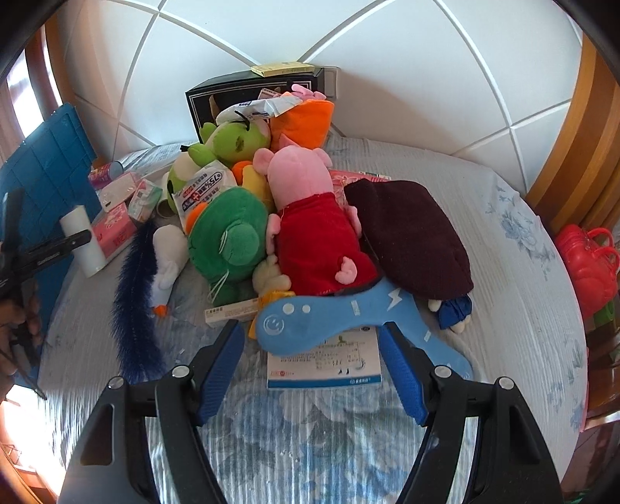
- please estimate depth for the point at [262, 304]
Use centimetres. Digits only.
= 24.8
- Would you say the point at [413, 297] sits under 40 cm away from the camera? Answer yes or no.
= yes
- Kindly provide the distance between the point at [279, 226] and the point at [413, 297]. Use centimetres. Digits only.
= 18.5
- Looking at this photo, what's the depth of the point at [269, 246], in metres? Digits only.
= 0.267
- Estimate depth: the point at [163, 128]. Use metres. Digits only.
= 0.561
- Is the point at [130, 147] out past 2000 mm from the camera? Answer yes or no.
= no
